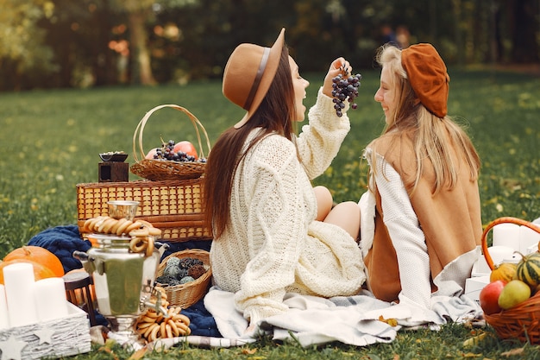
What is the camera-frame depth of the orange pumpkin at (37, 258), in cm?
362.1
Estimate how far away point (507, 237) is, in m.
3.869
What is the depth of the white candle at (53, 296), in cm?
295.3
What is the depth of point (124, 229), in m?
2.904
